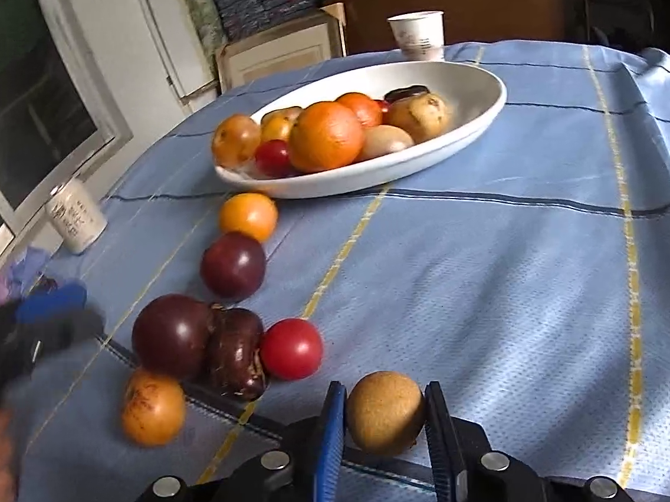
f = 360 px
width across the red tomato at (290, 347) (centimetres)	3
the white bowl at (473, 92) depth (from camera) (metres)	0.29
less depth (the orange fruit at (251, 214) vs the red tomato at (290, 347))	red tomato
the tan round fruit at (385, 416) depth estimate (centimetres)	11
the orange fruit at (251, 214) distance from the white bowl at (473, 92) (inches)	9
